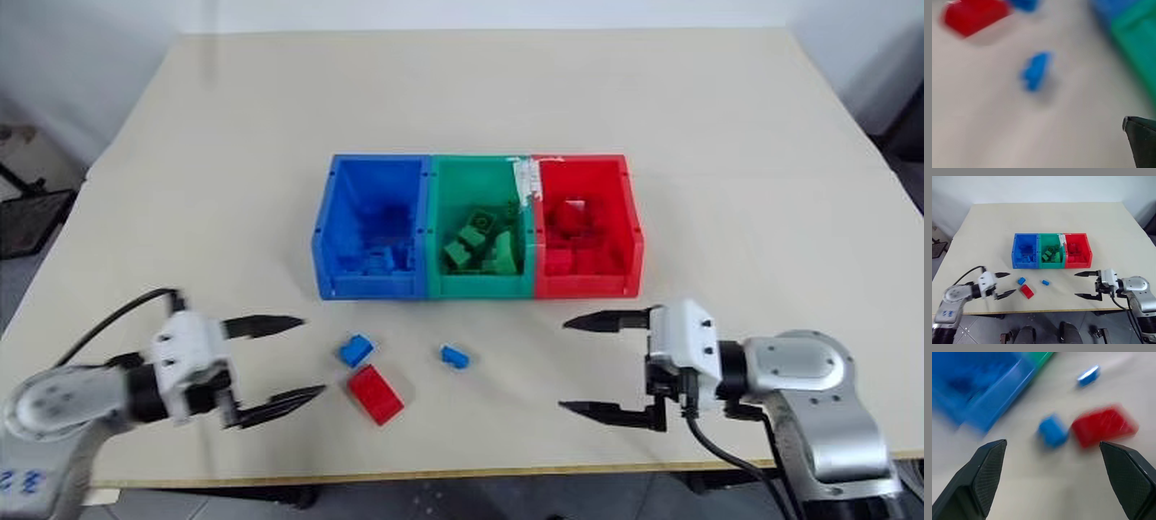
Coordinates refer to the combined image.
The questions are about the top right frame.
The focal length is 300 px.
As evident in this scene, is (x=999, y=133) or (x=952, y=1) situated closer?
(x=999, y=133)

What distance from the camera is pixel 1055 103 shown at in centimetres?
21.9

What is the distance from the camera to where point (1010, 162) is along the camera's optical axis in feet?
0.58

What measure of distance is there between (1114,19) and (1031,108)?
0.10 m

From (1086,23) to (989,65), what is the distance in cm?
11.6

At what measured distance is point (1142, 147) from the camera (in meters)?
0.09

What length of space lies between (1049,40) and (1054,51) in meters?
0.02

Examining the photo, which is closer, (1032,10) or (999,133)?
(999,133)

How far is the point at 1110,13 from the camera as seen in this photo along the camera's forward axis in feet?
0.84

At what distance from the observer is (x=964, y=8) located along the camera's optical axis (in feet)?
0.84

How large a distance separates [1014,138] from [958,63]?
0.08 m

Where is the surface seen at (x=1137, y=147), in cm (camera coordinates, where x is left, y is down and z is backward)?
(-3.0, 2.0, -9.8)

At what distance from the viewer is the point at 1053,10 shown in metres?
0.32

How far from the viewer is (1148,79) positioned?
0.694 feet

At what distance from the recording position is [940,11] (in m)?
0.28

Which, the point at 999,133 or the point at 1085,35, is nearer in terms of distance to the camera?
the point at 999,133

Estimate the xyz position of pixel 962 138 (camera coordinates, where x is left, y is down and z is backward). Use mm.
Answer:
(52, 34, -184)

